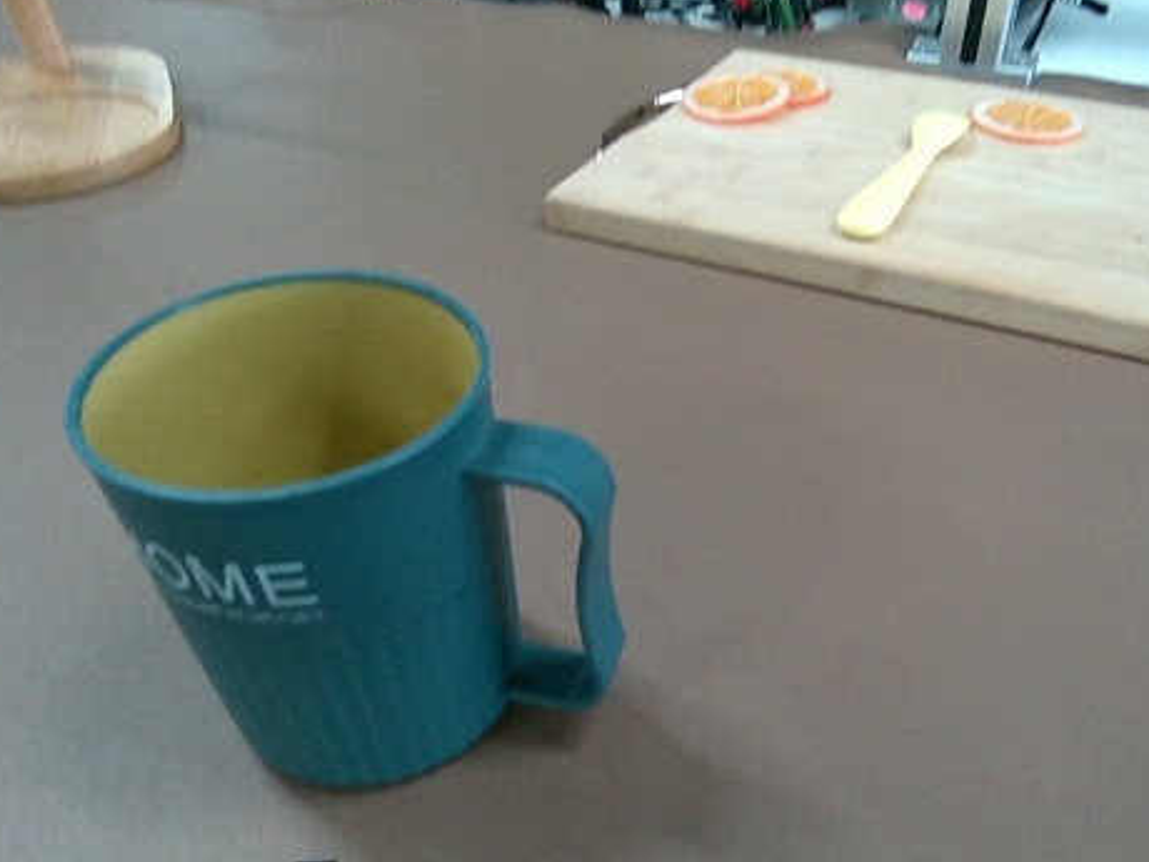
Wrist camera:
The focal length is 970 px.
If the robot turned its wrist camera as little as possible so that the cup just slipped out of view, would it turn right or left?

right

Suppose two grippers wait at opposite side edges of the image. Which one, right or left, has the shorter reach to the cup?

left

